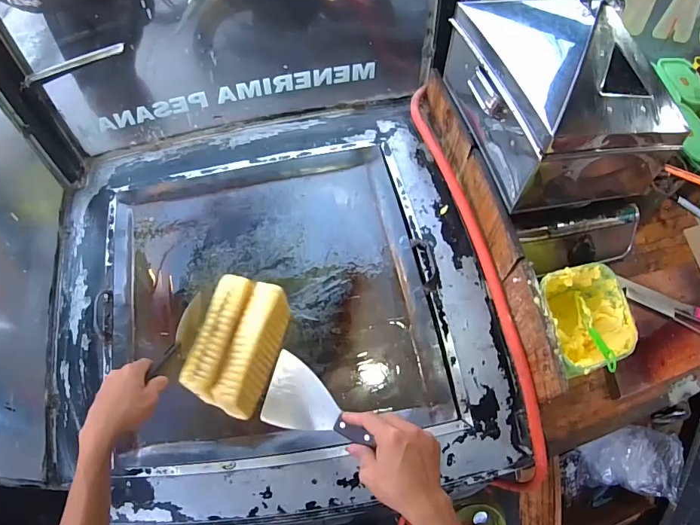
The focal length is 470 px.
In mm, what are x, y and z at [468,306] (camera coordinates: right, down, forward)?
(187, 68, 711)

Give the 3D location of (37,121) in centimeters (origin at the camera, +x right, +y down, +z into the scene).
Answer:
(-52.0, -24.4, 62.9)

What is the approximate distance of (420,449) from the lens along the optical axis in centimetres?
44.0

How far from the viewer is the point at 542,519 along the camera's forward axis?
68.7 cm

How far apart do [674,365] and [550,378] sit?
30.8 centimetres

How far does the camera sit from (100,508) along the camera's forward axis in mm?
366

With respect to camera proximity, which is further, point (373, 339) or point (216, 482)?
point (373, 339)

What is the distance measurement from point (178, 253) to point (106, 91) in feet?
1.798

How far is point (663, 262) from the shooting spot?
0.763 meters

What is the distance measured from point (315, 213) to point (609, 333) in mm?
525

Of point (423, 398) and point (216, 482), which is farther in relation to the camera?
point (423, 398)

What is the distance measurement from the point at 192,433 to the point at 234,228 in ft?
1.160

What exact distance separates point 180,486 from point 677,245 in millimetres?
1000

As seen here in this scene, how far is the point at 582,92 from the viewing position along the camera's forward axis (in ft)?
1.648

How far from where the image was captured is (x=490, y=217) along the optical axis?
2.281 ft

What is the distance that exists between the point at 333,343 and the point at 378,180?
310 millimetres

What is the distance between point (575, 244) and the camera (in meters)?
0.694

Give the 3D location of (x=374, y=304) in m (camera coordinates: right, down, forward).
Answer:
(0.038, 0.066, 0.726)

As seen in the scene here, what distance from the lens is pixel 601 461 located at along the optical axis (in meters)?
0.717

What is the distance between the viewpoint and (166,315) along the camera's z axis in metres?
0.705
